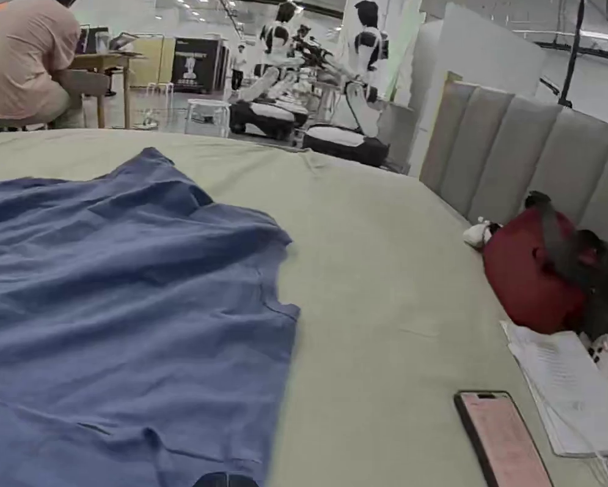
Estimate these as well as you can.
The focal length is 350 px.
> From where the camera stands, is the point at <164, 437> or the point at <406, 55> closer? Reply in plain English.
Comparing the point at <164, 437> and the point at <406, 55>, the smaller distance from the camera belongs to the point at <164, 437>.
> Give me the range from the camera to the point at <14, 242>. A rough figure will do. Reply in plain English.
The z-distance from the camera to the point at <14, 242> is 31 centimetres.
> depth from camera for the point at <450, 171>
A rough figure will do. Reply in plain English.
The point at <450, 171> sits 92 centimetres from the camera.
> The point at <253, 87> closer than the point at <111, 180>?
nope
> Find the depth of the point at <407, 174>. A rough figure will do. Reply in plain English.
The camera's distance to the point at <407, 174> comes out to 304 centimetres.
